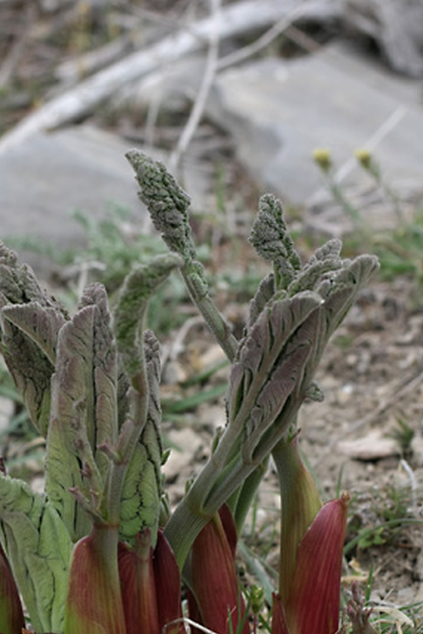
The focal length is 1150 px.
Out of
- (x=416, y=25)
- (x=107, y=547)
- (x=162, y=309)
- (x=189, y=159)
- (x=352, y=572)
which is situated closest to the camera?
(x=107, y=547)

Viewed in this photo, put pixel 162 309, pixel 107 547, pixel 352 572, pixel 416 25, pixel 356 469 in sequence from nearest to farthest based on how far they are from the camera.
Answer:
pixel 107 547
pixel 352 572
pixel 356 469
pixel 162 309
pixel 416 25

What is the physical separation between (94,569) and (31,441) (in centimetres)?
149

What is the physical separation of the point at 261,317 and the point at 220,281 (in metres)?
1.90

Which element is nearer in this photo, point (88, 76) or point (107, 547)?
point (107, 547)

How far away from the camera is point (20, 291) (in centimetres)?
172

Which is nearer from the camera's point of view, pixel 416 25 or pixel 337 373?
pixel 337 373

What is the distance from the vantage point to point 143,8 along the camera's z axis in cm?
546

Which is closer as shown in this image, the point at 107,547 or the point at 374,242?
the point at 107,547

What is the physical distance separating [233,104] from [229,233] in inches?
38.6

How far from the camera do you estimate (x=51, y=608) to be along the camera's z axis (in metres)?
1.68

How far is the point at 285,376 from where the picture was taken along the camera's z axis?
5.33 ft

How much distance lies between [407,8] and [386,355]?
253 centimetres

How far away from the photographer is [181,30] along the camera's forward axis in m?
4.85

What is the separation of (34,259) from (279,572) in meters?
2.15

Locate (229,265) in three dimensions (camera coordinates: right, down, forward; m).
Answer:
(0.06, -0.16, 3.74)

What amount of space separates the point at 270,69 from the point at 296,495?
11.3 ft

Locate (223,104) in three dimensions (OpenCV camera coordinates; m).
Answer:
(0.04, -0.82, 4.62)

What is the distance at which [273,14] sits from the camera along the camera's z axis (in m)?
5.23

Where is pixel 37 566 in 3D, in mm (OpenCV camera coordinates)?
(-257, 368, 1667)

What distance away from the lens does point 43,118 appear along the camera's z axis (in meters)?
4.61

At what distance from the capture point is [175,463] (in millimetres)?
2953

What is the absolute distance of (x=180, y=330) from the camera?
3436 millimetres
